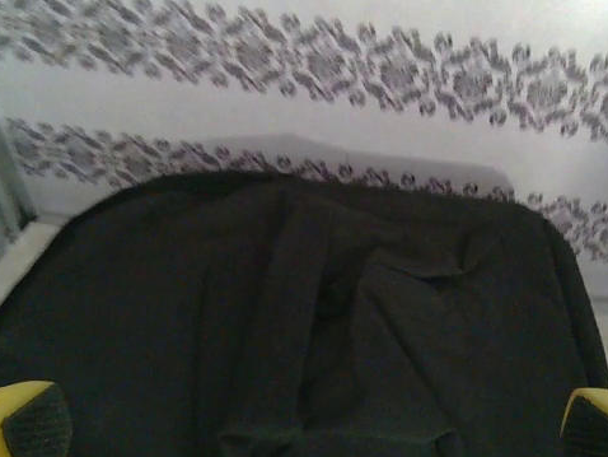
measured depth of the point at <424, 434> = 27cm
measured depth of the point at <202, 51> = 42cm
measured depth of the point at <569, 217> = 47cm
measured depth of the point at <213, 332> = 34cm
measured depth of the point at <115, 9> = 40cm
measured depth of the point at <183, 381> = 32cm
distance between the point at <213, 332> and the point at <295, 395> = 8cm
